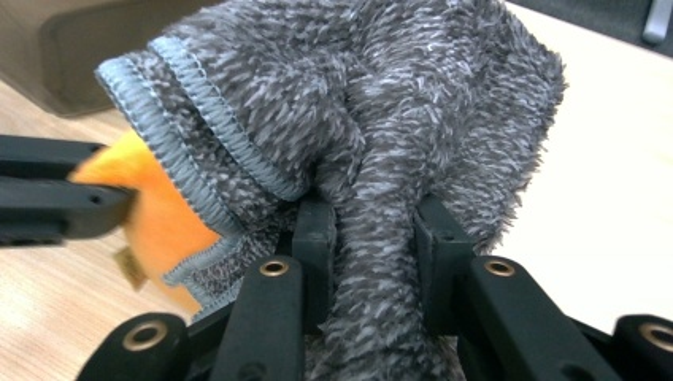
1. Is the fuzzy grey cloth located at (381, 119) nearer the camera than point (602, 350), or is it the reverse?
point (602, 350)
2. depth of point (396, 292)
7.6 cm
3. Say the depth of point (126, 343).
5.3 cm
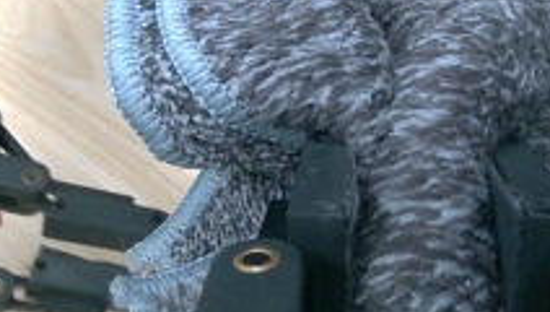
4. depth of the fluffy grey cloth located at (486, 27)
8.6 cm
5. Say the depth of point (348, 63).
8.9 cm
